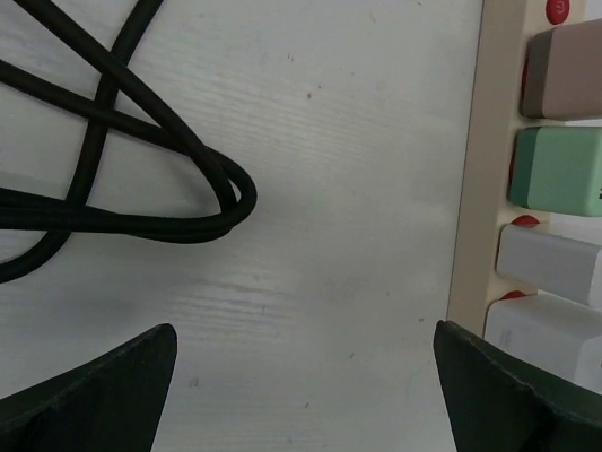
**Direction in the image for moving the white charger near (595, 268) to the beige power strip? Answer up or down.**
up

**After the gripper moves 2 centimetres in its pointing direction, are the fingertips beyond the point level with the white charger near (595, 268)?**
no

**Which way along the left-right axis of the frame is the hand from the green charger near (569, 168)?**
left

